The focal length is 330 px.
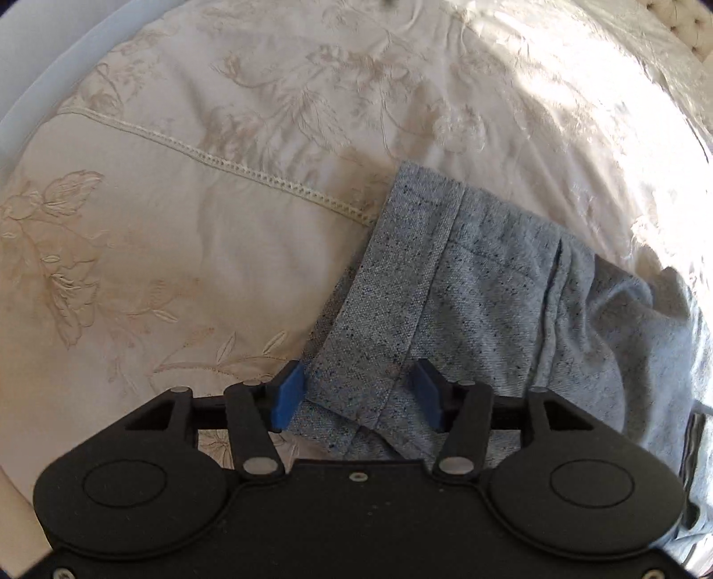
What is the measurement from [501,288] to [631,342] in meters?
0.131

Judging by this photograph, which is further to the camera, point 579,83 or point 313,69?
point 579,83

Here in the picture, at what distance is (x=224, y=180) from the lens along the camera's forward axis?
0.196 metres

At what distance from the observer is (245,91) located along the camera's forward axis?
0.217m

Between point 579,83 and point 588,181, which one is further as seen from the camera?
point 579,83

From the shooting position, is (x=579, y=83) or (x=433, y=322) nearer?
(x=433, y=322)

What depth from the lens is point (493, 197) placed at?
183 millimetres

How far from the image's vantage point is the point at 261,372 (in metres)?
0.169

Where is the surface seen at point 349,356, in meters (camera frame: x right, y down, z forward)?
(-0.005, 0.031, 0.155)

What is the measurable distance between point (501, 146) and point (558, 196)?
0.197ft

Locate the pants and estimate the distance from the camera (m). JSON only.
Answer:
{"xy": [490, 303], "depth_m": 0.167}

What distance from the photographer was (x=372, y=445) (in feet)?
0.490

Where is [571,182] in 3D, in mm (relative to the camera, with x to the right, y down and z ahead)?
(178, -92, 229)

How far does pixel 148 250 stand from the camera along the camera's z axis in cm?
17.7

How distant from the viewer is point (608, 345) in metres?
0.179

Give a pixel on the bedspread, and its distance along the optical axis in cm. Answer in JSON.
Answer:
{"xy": [178, 223], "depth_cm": 18.4}

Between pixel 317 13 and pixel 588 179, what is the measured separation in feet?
1.058

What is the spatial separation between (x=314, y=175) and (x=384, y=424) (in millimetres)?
155

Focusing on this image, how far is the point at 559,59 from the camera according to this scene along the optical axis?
321mm
